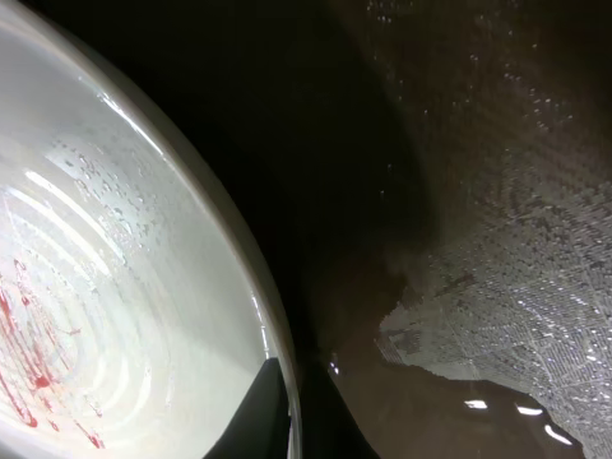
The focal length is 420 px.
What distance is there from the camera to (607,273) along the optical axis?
7.4 centimetres

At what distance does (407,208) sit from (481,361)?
1.50 inches

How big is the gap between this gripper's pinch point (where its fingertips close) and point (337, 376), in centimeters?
1.2

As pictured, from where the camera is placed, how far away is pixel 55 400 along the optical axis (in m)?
0.134

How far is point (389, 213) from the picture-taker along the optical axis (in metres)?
0.080

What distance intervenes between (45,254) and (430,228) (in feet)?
0.318

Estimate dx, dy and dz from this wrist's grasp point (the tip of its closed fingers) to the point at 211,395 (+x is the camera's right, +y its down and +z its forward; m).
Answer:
(-0.022, 0.010, 0.016)

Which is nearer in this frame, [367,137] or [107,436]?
[367,137]

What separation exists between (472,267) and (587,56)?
0.039 meters

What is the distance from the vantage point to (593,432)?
8.9 cm

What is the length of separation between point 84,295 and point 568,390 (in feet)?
0.383

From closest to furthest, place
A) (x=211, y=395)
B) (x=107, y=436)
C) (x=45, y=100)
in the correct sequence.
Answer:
1. (x=45, y=100)
2. (x=211, y=395)
3. (x=107, y=436)

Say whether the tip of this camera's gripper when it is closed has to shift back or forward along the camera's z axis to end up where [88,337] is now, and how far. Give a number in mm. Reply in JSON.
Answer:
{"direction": "forward", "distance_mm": 21}

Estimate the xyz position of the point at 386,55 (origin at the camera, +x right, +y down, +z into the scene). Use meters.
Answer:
(0.013, -0.029, 0.068)

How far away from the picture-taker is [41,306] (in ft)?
0.380

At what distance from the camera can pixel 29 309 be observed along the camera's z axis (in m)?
0.118

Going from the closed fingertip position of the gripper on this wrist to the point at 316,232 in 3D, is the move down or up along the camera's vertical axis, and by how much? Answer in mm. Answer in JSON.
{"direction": "up", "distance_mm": 34}

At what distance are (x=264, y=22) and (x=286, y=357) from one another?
0.067m

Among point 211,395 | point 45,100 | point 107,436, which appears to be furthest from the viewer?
point 107,436

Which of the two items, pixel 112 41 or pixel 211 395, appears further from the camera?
pixel 211 395

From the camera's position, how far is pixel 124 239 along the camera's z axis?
97mm

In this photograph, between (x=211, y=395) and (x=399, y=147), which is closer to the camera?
(x=399, y=147)

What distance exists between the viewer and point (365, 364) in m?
0.096

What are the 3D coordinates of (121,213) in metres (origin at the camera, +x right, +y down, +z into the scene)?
(-0.042, -0.004, 0.094)

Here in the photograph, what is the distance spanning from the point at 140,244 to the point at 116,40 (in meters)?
0.044

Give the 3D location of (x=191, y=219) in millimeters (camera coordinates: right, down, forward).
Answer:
(-25, -2, 88)

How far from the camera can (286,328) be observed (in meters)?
0.093
